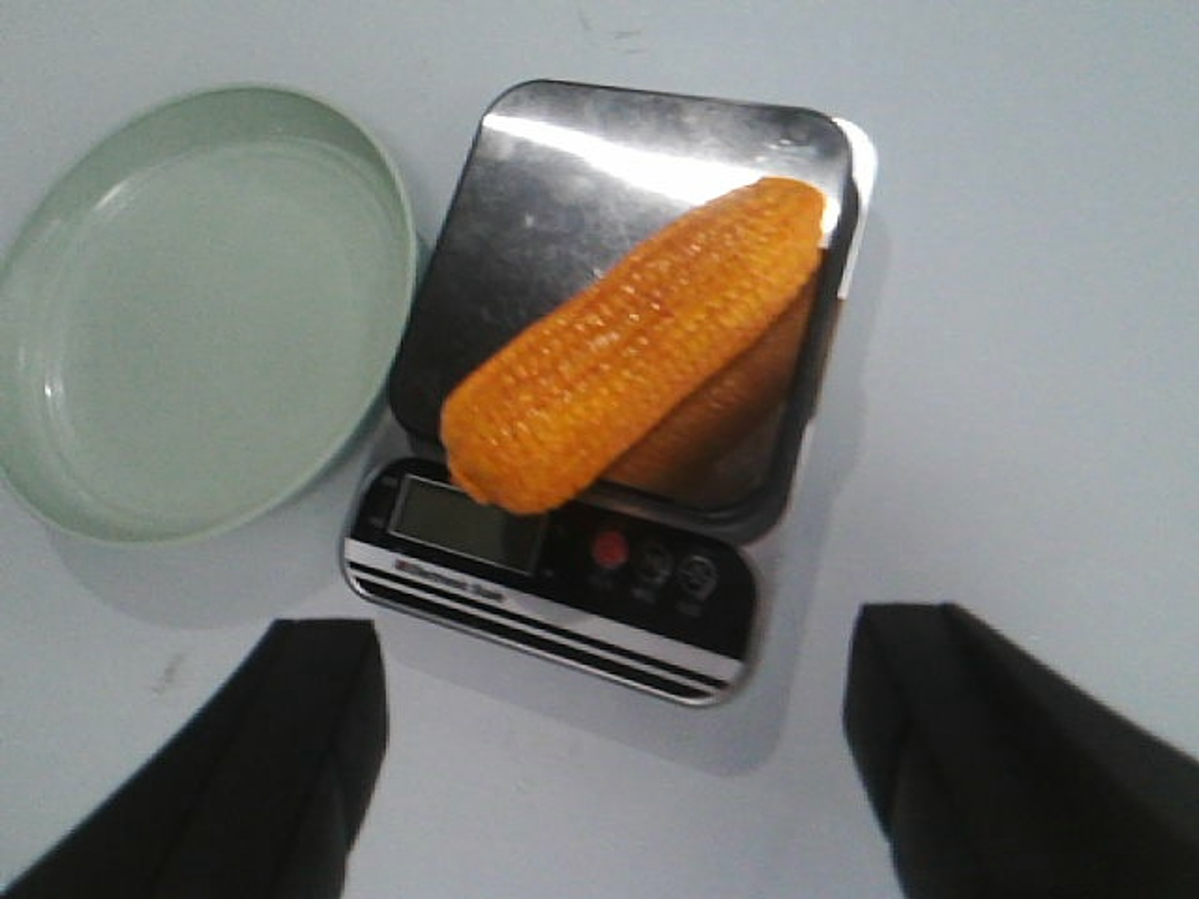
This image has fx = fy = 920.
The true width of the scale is 0.141 metres.
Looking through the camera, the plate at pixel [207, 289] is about 0.393 metres away.
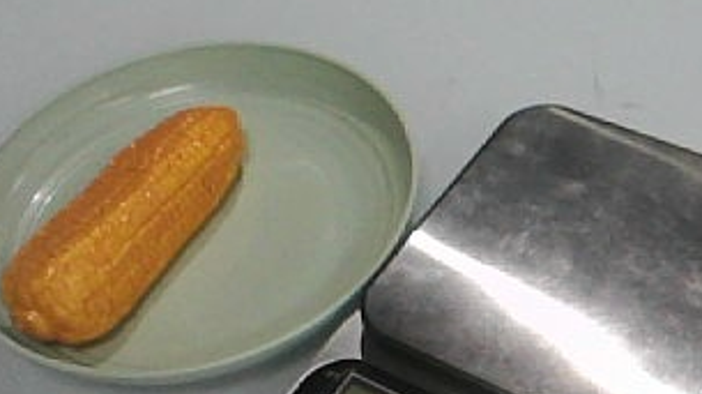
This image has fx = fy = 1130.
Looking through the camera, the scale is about 0.400 metres away.
